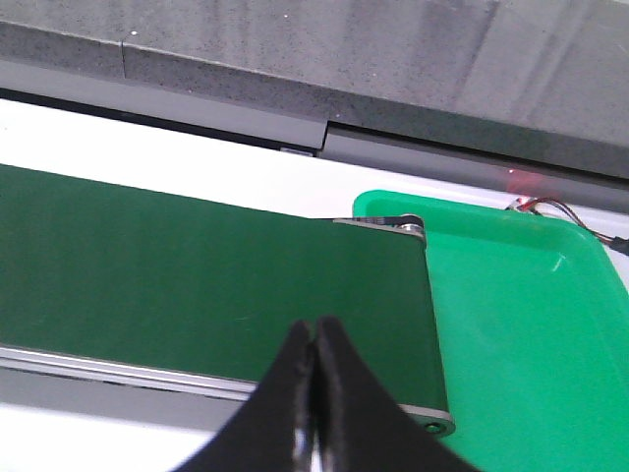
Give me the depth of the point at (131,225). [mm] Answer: Estimated at 352 millimeters.
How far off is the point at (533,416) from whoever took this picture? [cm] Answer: It's about 37.1 centimeters away.
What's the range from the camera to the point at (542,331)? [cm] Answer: Maybe 43.6 centimeters.
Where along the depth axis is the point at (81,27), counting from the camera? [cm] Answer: Its depth is about 49.3 centimeters.
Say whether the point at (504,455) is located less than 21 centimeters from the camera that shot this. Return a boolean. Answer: False
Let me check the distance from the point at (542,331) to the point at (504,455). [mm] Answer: Around 133 millimeters, point to point.
